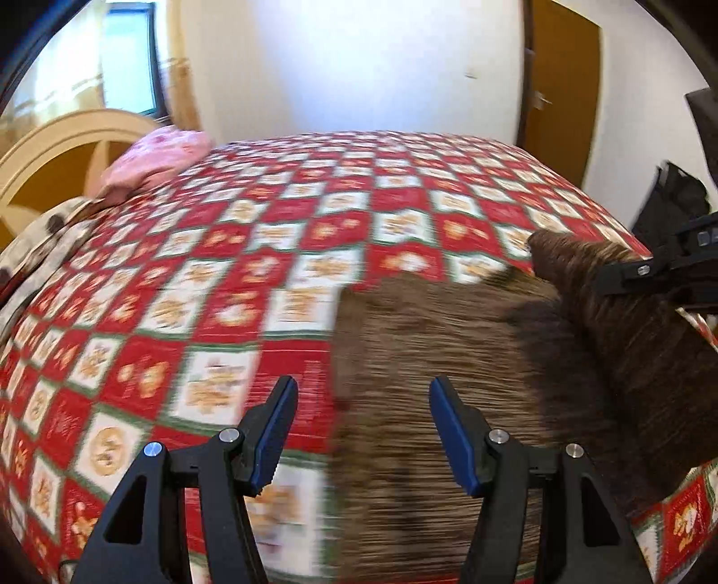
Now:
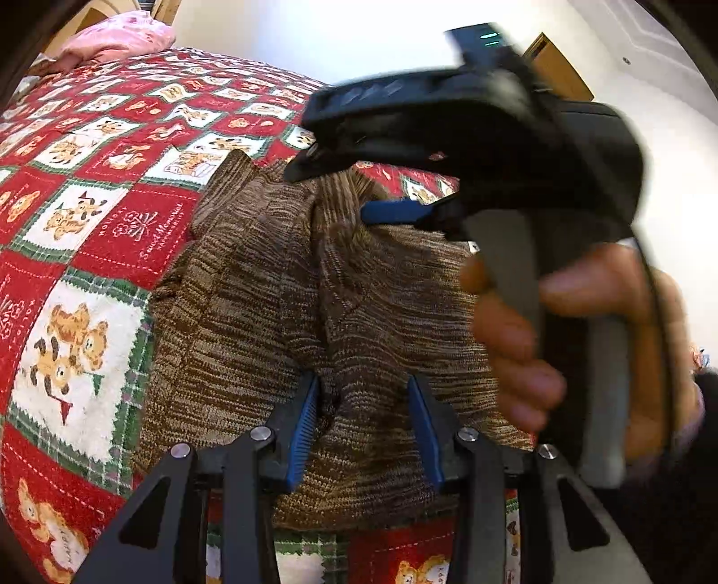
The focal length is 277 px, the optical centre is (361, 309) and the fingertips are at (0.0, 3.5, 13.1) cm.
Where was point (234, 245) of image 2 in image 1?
[381, 413]
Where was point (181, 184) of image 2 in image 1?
[305, 335]
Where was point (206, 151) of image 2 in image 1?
[308, 283]
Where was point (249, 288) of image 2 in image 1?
[406, 443]
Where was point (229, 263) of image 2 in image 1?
[383, 430]
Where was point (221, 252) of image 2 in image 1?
[374, 422]
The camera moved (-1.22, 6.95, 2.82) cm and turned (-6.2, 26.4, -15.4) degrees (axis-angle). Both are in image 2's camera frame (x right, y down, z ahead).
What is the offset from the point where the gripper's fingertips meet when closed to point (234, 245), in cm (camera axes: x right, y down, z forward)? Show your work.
Same point in image 1: (381, 413)
Lens distortion: too large to triangulate
Depth by eye ≈ 12.6 cm
Right of the camera ≈ -6.4 cm
Down from the camera ≈ -3.2 cm
From the fingertips = (right, down, depth) - fingertips = (-6.4, -3.2, 12.6) - (0.0, 3.5, 13.1) = (-6.4, -6.7, -0.5) cm
Between the fingers? no
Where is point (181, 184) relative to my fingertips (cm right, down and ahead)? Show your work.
Same point in image 1: (305, 335)
Lens distortion: too large to triangulate
Depth by eye ≈ 17.0 cm
Right of the camera ≈ -14.4 cm
Down from the camera ≈ -10.0 cm
From the fingertips = (right, down, depth) - fingertips = (-14.4, -10.0, 17.0) - (0.0, 3.5, 13.1) = (-14.4, -13.5, 3.9) cm
Between the fingers? no
